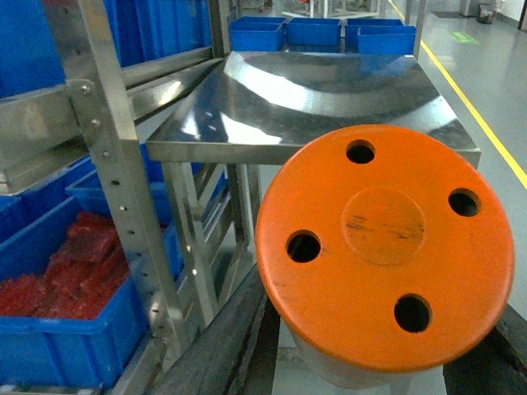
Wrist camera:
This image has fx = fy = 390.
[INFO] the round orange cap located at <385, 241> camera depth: 6 cm
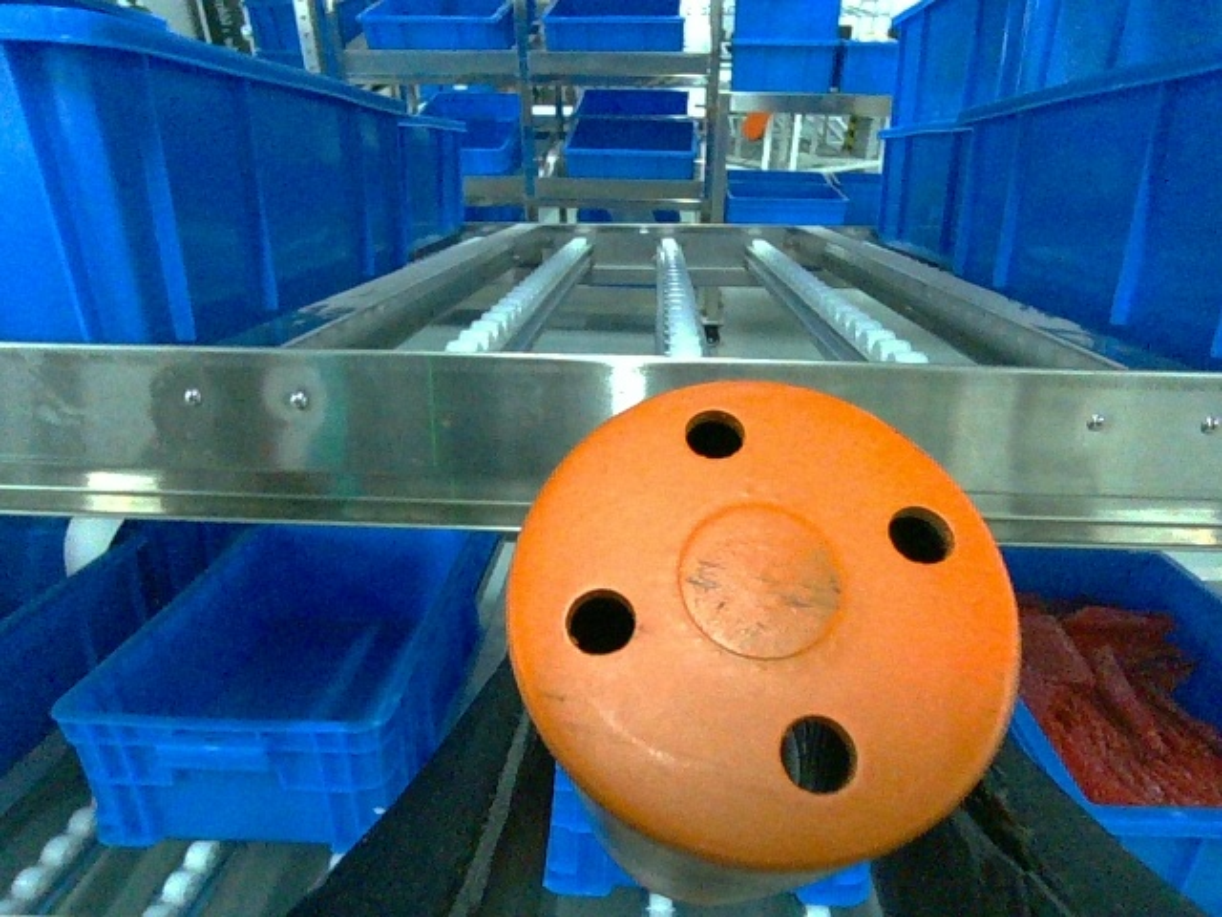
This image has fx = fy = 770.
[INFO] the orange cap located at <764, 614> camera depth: 6 cm
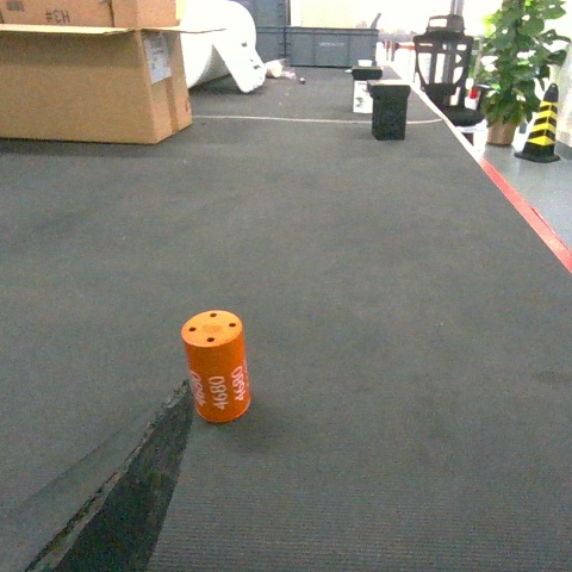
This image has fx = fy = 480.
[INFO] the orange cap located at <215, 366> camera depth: 35 cm
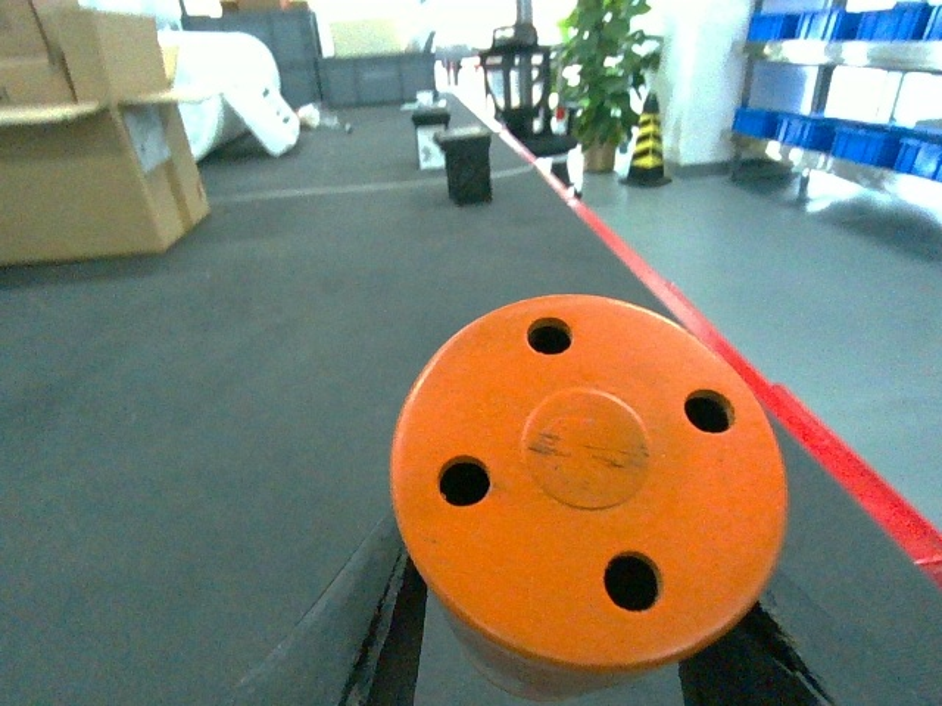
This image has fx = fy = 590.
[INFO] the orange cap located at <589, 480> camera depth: 6 cm
